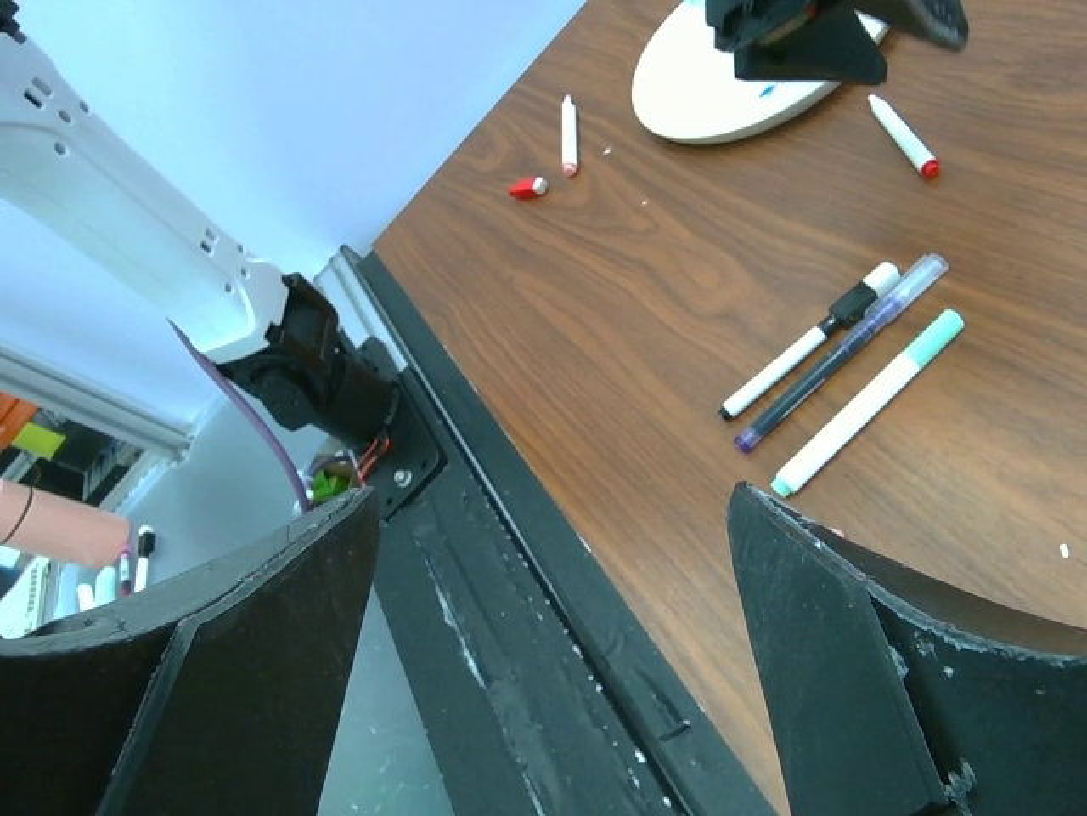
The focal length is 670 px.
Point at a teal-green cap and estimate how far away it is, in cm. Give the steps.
Position in the image: (948, 323)
Edge pixels: (913, 359), (957, 315)
Size in the image = sqrt((957 - 913)^2 + (359 - 315)^2) = 62 px
Physical size: about 3.0 cm
Distance = focal length * physical size / size in the image = 670 * 3.0 / 62 = 32.4 cm
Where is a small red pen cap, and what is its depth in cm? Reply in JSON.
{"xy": [530, 187], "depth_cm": 58.8}
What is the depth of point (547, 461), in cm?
45.0
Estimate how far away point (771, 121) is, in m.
0.45
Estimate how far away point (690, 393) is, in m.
0.41
